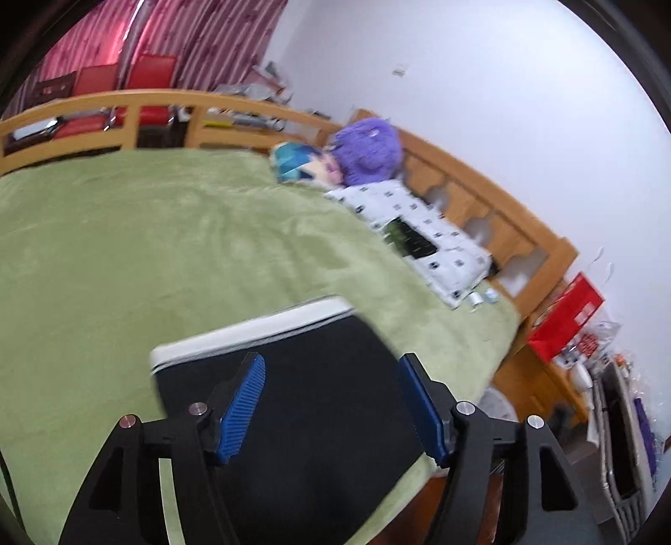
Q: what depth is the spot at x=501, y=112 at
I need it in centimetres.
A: 80.7
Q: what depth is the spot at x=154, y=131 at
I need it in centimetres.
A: 110.8
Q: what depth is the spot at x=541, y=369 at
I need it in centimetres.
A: 58.2
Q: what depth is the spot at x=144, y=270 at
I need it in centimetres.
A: 38.3
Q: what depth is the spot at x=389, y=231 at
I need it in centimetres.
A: 89.9
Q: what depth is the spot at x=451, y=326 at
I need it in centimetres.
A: 65.9
